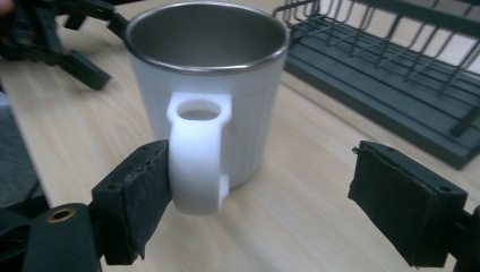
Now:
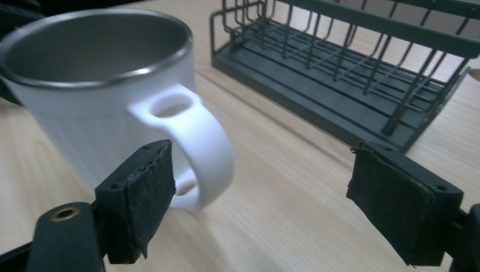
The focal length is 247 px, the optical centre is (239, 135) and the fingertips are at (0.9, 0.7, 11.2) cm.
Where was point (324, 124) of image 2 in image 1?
[387, 122]
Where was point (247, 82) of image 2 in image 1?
[304, 77]
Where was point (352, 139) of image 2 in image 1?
[416, 138]
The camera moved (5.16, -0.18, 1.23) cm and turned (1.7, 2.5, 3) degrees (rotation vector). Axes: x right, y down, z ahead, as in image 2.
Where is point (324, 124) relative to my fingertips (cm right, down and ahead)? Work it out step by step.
In image 1: (387, 122)
Lens distortion: small
With the camera's turn undone = (387, 122) rotated by (-1.7, -2.5, -3) degrees = (372, 122)
Shift in x = 372 - 324 = 48 px
Pixels from centre = 372 - 239 = 133 px
Depth = (focal length · move right - pixels from centre · move ahead) / shift = (247 · 5.16 - 133 · 1.23) / 48 = (1274.52 - 163.59) / 48 = 1110.93 / 48 = 23.1 cm
Right of the camera = (x - centre x) · depth / focal length = (324 - 239) · 23.1 / 247 = 7.9 cm
Down from the camera = (y - centre y) · depth / focal length = (124 - 135) · 23.1 / 247 = -1.0 cm
Offset = (right, down, depth) - fingertips = (7.9, -1.0, 23.1) - (0.9, 0.7, 11.2) = (7.0, -1.7, 11.9) cm
Would closing now pinch that exact spot? no
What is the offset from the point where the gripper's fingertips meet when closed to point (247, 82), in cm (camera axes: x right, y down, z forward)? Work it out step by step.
In image 1: (304, 77)
Lens distortion: small
With the camera's turn undone = (304, 77) rotated by (-1.7, -2.5, -3) degrees = (289, 82)
Shift in x = 289 - 247 = 42 px
Pixels from centre = 289 - 239 = 50 px
Depth = (focal length · move right - pixels from centre · move ahead) / shift = (247 · 5.16 - 50 · 1.23) / 42 = (1274.52 - 61.5) / 42 = 1213.02 / 42 = 28.9 cm
Right of the camera = (x - centre x) · depth / focal length = (247 - 239) · 28.9 / 247 = 0.9 cm
Down from the camera = (y - centre y) · depth / focal length = (82 - 135) · 28.9 / 247 = -6.2 cm
Offset = (right, down, depth) - fingertips = (0.9, -6.2, 28.9) - (0.9, 0.7, 11.2) = (0.0, -6.9, 17.7) cm
Would closing now pinch that exact spot? no
